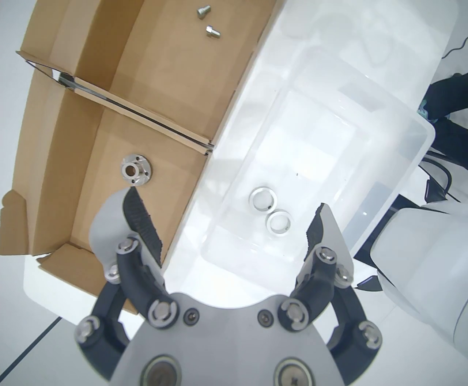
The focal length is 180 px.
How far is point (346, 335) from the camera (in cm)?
6.4
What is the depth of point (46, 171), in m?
0.260
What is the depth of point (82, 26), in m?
0.213
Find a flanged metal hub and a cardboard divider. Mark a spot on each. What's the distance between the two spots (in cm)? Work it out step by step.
Flanged metal hub: pixel (136, 170), depth ≈ 29.2 cm
Cardboard divider: pixel (139, 115), depth ≈ 23.4 cm
Gap in the image plane ≈ 7.6 cm
Depth gap = 29.2 - 23.4 = 5.8 cm
Total distance = √(gap in the image plane² + depth gap²) = √(7.6² + 5.8²) = 9.6 cm
